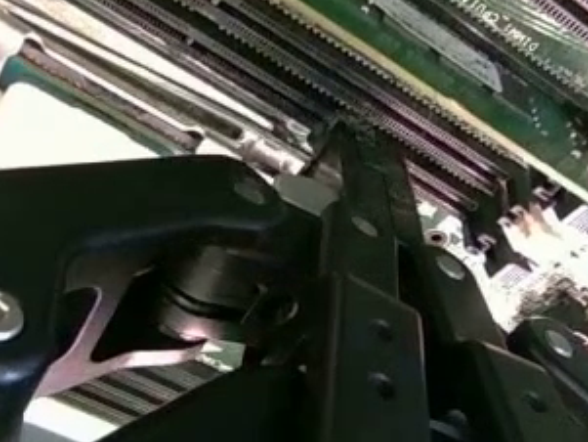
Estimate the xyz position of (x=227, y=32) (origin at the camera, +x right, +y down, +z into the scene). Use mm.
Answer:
(-13, -36, 150)

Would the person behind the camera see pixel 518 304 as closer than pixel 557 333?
No

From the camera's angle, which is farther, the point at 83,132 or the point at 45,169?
the point at 83,132

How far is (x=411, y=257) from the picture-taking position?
12.3cm

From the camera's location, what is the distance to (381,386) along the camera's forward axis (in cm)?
8.5

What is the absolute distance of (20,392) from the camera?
73 mm

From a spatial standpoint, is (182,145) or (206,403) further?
(182,145)

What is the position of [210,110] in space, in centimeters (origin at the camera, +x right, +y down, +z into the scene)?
(-1.7, -2.3, 16.2)

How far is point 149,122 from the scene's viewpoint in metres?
0.165

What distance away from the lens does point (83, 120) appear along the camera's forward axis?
160 millimetres

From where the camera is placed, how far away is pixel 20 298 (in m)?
0.078

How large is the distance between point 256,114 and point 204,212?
0.060 m

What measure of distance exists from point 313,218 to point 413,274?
0.059ft

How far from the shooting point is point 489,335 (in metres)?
0.111

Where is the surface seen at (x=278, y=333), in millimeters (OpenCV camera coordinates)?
(-2, 15, 102)

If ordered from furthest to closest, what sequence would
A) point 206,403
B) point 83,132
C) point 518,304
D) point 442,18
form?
point 518,304 > point 83,132 > point 442,18 > point 206,403

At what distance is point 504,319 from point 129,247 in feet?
0.421

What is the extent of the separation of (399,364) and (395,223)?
1.66 inches

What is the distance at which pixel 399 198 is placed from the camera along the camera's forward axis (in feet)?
0.445

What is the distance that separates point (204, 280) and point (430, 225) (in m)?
0.083

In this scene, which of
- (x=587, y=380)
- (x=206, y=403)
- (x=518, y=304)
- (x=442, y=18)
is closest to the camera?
(x=206, y=403)

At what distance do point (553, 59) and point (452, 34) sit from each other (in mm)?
26

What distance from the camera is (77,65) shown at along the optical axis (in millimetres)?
155
